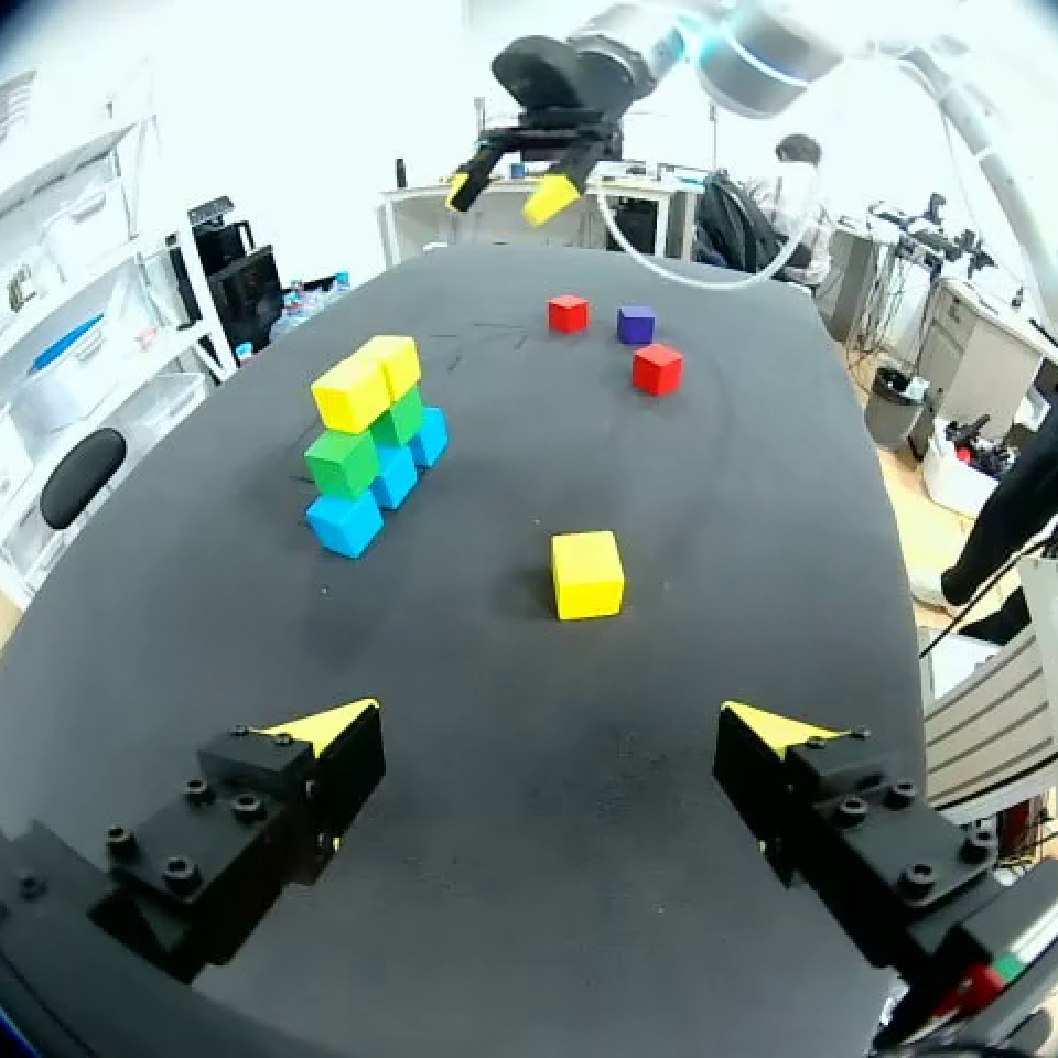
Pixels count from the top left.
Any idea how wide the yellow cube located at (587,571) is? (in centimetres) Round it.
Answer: I'd estimate 3 cm.
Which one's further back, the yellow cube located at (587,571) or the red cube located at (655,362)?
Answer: I'd go with the red cube.
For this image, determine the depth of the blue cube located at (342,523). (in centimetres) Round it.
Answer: I'd say 24 cm.
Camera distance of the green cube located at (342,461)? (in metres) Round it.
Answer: I'd say 0.23 m.
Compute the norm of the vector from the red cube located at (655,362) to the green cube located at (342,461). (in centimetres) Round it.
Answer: Just about 25 cm.
